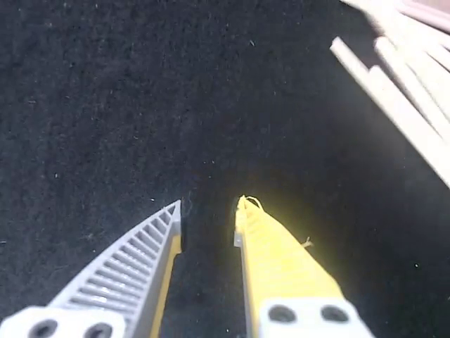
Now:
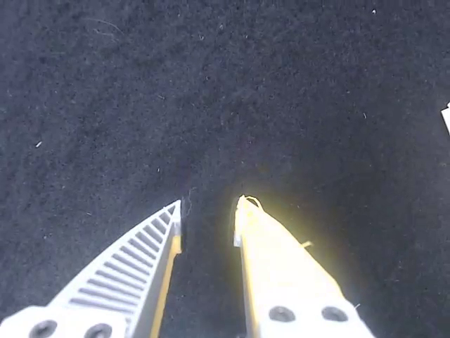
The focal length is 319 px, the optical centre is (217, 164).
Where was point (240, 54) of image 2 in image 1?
[99, 28]
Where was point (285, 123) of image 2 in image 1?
[171, 83]
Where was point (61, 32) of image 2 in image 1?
out of view
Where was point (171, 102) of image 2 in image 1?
[44, 103]
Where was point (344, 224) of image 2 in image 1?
[266, 163]
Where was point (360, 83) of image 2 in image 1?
[236, 13]
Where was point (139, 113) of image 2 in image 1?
[17, 126]
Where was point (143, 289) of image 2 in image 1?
on the gripper
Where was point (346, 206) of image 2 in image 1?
[261, 145]
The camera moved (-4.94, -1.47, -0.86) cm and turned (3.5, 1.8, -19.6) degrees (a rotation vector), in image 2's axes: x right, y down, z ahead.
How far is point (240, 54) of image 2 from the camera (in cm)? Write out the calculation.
Same point in image 1: (99, 28)
Lens distortion: small
With the camera's turn undone = (99, 28) rotated by (-3.5, -1.8, 19.6) degrees = (140, 16)
Disparity in x = 140 − 240 = -100 px
Pixels from centre = 140 − 217 = -77 px
Depth = (focal length × move right − pixels from centre × move ahead) ÷ disparity = (319 × (-4.94) − (-77) × (-0.86)) ÷ (-100) = (-1575.86 − 66.22) ÷ (-100) = -1642.08 ÷ (-100) = 16.4 cm
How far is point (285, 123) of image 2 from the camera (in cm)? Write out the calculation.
Same point in image 1: (171, 83)
Lens distortion: small
With the camera's turn undone = (171, 83) rotated by (-3.5, -1.8, 19.6) degrees = (188, 91)
Disparity in x = 188 − 285 = -97 px
Pixels from centre = 188 − 217 = -29 px
Depth = (focal length × move right − pixels from centre × move ahead) ÷ disparity = (319 × (-4.94) − (-29) × (-0.86)) ÷ (-97) = (-1575.86 − 24.94) ÷ (-97) = -1600.8 ÷ (-97) = 16.5 cm
